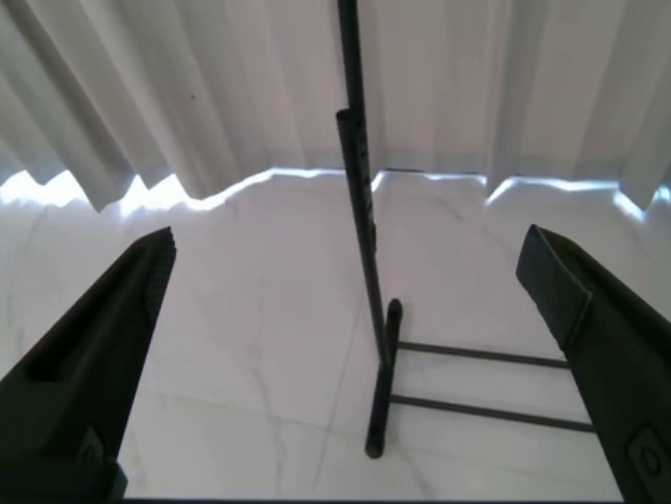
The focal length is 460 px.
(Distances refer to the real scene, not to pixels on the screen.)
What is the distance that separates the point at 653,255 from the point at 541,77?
0.537 m

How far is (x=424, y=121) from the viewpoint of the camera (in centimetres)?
122.5

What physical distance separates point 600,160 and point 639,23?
15.37 inches

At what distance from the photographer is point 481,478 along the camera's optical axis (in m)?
0.937

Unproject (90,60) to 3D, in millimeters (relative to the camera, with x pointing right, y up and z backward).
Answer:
(-618, 481, -1115)

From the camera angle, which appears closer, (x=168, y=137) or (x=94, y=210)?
(x=168, y=137)

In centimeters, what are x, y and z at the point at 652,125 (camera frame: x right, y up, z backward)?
(76.8, 30.8, -114.7)

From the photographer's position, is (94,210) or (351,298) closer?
(351,298)

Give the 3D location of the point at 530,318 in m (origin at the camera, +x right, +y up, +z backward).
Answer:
(0.474, -0.163, -1.138)

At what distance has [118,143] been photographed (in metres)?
1.316

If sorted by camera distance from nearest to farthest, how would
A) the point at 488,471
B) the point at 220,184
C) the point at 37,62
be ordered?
1. the point at 488,471
2. the point at 37,62
3. the point at 220,184

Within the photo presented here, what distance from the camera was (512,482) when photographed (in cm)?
93.3

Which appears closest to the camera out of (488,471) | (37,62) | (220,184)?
(488,471)

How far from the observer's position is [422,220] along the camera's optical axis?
1351mm

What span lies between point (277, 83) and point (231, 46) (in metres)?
0.144

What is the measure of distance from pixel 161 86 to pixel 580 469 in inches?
51.31

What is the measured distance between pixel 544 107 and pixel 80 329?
1245 millimetres

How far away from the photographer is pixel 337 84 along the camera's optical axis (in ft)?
3.749

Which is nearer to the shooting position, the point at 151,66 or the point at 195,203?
the point at 151,66

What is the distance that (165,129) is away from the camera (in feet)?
4.063

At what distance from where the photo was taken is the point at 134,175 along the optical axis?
1.483 meters

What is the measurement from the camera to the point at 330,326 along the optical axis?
1179 mm

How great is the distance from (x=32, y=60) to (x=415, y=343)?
119.9 cm
